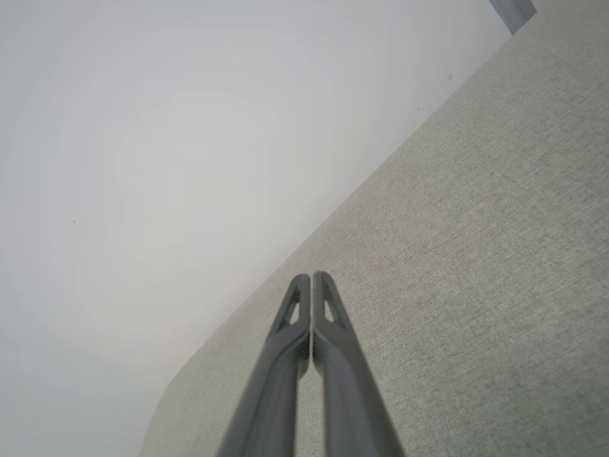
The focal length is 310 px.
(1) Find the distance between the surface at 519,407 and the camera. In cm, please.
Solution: Estimated at 14.5 cm.
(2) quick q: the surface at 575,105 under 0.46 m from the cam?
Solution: yes
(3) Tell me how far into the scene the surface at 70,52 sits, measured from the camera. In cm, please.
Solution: Somewhere near 40.5 cm.
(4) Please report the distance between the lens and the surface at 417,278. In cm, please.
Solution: That's 23.1 cm.
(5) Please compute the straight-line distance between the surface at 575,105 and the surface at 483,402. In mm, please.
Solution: Approximately 201 mm.
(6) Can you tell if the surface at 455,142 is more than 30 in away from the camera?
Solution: no
